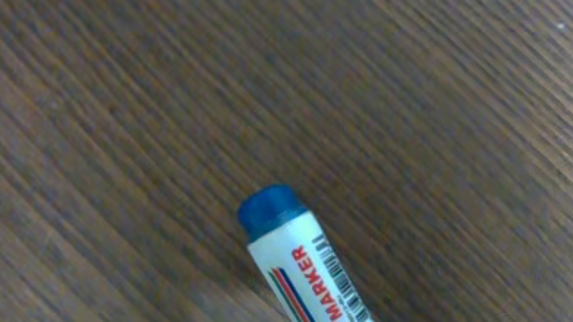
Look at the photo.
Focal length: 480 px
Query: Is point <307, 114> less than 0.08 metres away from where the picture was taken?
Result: no
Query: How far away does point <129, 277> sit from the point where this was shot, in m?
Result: 0.116
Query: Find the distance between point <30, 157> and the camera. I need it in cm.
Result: 12.1
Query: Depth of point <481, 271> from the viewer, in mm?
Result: 108
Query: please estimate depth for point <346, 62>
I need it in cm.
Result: 11.7
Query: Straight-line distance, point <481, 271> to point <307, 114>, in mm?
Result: 57
